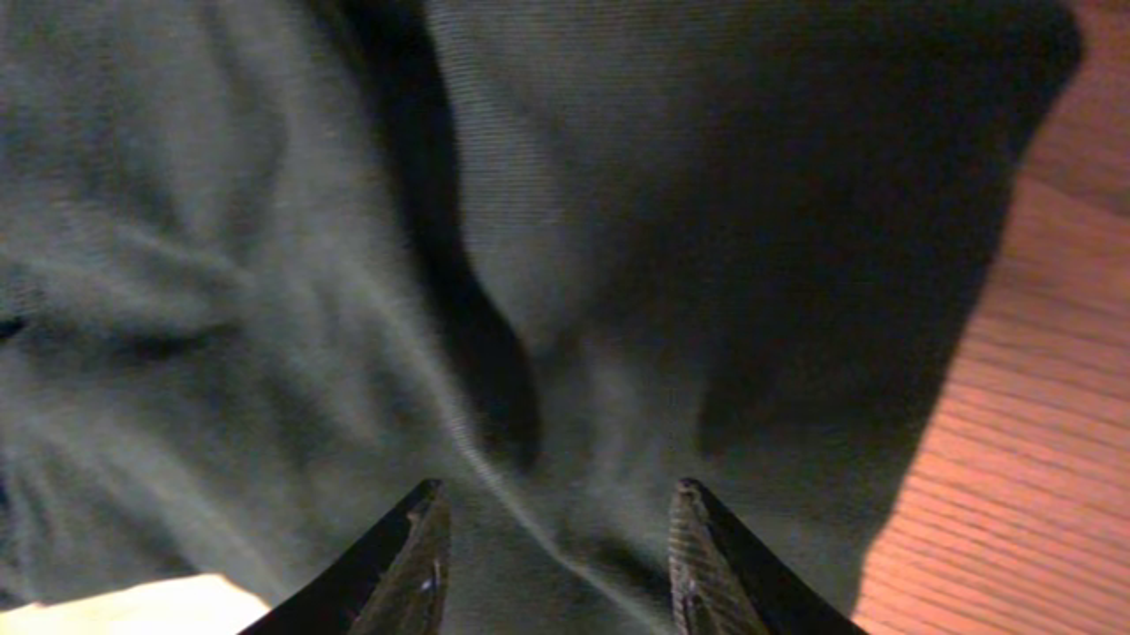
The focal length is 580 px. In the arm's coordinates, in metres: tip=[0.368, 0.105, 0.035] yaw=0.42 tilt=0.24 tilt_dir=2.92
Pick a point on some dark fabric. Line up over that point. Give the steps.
Dark fabric: pixel (542, 253)
Where the gripper would land: (597, 406)
Offset right in the image ≈ -0.013 m
Offset up in the image ≈ 0.037 m
Image right, in the arm's axes = (cos(yaw), sin(yaw)) = (cos(0.42), sin(0.42)) = (0.913, 0.408)
Image up, in the arm's axes = (-sin(yaw), cos(yaw)) = (-0.408, 0.913)
Move = offset right × image right + offset up × image up = -0.013 × (0.913, 0.408) + 0.037 × (-0.408, 0.913) = (-0.027, 0.028) m
Goal = tip + move = (0.368, 0.105) + (-0.027, 0.028) = (0.341, 0.133) m
Length of the move = √((-0.027)² + 0.028²) = 0.039 m
Lined up to begin with (within 0.02 m)? 0.039 ≥ 0.02, so no
